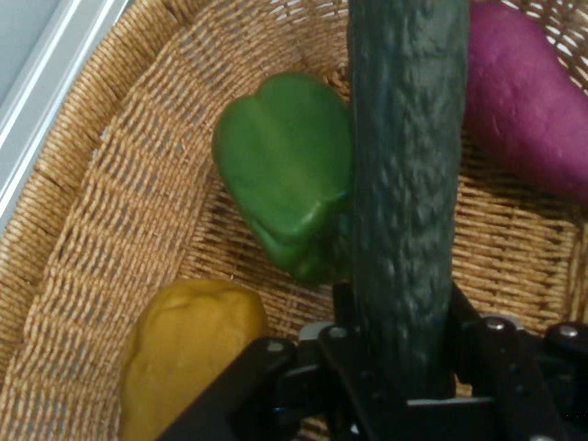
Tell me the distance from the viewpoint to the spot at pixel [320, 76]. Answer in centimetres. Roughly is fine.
About 29cm from the camera.
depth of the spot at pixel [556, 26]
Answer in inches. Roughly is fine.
The spot at pixel [556, 26] sits about 10in away.
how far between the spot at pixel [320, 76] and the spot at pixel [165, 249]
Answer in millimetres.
roughly 120mm
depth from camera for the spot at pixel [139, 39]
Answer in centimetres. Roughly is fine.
About 25cm from the camera.
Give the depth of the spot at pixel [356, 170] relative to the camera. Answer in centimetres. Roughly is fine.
The depth is 15cm.
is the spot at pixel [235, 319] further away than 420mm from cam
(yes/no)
no
